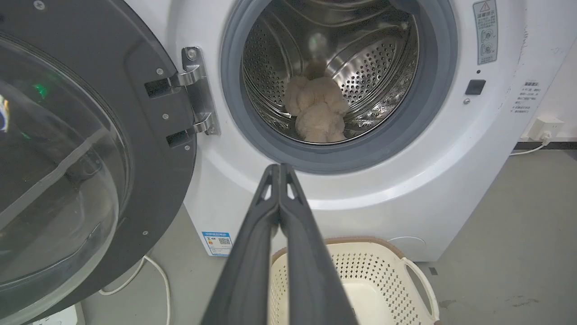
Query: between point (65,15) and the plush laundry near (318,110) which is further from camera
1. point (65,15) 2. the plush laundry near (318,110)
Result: 2
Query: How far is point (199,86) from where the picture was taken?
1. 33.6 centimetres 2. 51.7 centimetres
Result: 1
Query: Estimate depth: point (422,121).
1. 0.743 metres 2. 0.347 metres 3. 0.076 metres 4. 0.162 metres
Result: 2
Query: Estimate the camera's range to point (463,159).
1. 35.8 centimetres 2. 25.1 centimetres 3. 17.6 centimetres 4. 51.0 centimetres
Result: 1
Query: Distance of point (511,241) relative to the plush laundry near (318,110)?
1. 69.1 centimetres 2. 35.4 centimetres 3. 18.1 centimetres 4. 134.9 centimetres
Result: 1
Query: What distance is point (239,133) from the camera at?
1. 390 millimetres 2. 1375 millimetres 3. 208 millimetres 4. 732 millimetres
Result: 1
